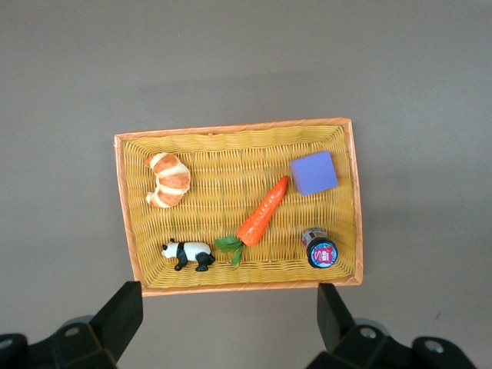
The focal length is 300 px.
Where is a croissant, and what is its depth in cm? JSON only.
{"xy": [167, 179], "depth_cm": 50.6}
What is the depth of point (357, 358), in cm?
8.8
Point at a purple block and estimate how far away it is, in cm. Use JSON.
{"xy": [314, 172], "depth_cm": 48.7}
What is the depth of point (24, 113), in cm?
55.5
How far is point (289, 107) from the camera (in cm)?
54.3
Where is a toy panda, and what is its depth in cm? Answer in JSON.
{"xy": [188, 254], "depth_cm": 53.6}
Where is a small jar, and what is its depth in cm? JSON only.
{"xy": [320, 250], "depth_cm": 47.6}
